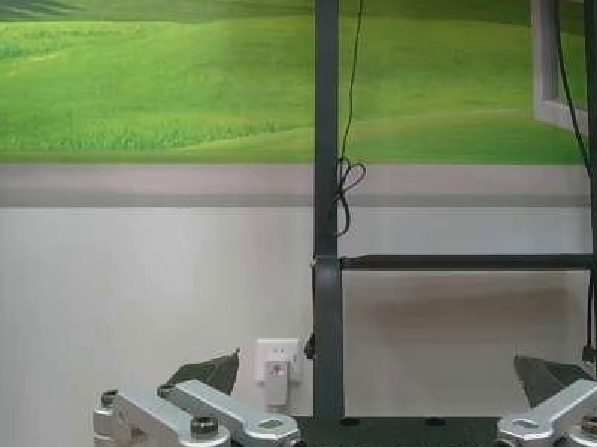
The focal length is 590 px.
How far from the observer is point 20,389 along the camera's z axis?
1128mm

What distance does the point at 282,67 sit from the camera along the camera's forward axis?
45.68 inches

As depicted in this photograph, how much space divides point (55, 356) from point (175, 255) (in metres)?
0.291

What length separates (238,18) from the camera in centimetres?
117.1

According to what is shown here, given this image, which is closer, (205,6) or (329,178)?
(329,178)

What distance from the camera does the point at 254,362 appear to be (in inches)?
43.90

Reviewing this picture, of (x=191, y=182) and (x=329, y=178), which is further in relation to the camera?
(x=191, y=182)

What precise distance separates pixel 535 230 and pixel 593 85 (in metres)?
0.291

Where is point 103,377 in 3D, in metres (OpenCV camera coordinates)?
(-0.363, 0.291, 1.124)

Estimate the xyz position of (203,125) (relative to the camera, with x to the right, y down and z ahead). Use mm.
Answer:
(-182, -189, 1156)

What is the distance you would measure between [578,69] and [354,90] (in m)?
0.457

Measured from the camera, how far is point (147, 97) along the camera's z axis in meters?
1.164

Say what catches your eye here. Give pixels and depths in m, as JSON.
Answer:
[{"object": "black TV stand", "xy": [327, 169], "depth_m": 1.003}]

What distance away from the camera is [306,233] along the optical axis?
3.717 ft

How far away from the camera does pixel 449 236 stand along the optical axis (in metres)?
1.122

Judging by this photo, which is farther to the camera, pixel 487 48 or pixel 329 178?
pixel 487 48

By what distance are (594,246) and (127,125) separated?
90.9cm

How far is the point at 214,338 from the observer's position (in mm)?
1123
